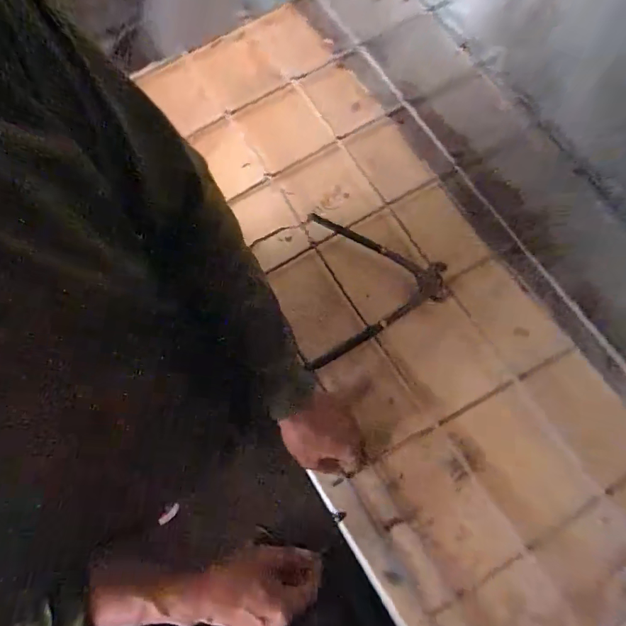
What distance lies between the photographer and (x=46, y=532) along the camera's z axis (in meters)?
0.346

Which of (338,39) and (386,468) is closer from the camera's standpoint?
(386,468)

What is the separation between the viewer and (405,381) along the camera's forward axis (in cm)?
51.7

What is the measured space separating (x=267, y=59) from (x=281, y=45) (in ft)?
0.105

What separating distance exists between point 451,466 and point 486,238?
308 millimetres

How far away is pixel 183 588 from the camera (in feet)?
1.136

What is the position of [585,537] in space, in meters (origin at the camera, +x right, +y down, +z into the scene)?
(0.311, 0.261, 0.498)

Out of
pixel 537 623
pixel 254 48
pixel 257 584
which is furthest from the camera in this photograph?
pixel 254 48

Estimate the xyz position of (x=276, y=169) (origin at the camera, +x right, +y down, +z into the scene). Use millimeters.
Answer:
(-57, -211, 612)

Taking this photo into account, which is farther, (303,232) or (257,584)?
(303,232)

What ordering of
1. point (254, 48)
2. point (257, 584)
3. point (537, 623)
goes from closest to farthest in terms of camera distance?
1. point (257, 584)
2. point (537, 623)
3. point (254, 48)

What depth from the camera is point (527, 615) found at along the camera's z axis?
0.467m

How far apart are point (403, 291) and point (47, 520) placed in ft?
1.544

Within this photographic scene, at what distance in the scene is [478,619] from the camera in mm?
460

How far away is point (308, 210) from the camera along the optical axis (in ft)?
1.940

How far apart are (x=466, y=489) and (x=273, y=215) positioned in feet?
1.412

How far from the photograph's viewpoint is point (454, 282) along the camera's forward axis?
570mm

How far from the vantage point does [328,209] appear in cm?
59.2

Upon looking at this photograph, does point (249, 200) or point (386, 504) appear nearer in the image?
point (386, 504)

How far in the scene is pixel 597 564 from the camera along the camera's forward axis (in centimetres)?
49.1

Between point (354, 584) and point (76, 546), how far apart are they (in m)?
0.476

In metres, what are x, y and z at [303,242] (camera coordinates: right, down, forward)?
(-0.016, -0.097, 0.576)

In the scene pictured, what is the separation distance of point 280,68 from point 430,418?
1.855 ft
